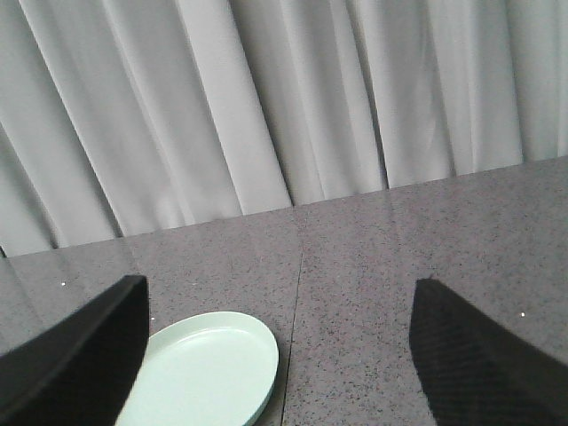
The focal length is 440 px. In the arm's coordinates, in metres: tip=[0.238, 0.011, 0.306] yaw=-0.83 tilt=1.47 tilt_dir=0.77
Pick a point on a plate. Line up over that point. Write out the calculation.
Plate: pixel (206, 367)
Going straight down, the gripper lands: below the picture
Offset right in the picture ≈ -0.149 m
Offset up in the picture ≈ 0.238 m
Picture right, in the arm's axes = (cos(yaw), sin(yaw)) = (cos(-0.83), sin(-0.83)) = (0.675, -0.738)
Picture up, in the arm's axes = (-sin(yaw), cos(yaw)) = (0.738, 0.675)
Move = offset right × picture right + offset up × picture up = -0.149 × (0.675, -0.738) + 0.238 × (0.738, 0.675) = (0.075, 0.271) m
New position = tip + move = (0.238, 0.011) + (0.075, 0.271) = (0.313, 0.282) m
Distance to move = √(0.075² + 0.271²) = 0.281 m
Lined up before the move (within 0.02 m)? 0.281 ≥ 0.02, so no
